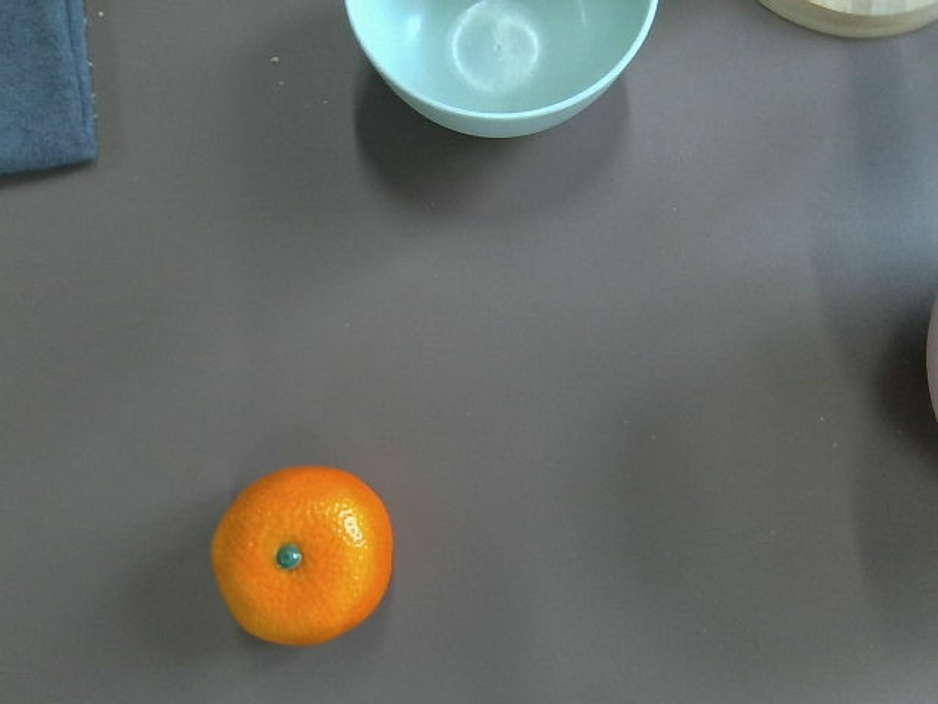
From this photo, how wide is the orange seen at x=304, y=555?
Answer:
I'd put it at 71 millimeters.
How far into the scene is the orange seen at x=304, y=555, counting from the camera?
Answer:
About 258 millimeters from the camera.
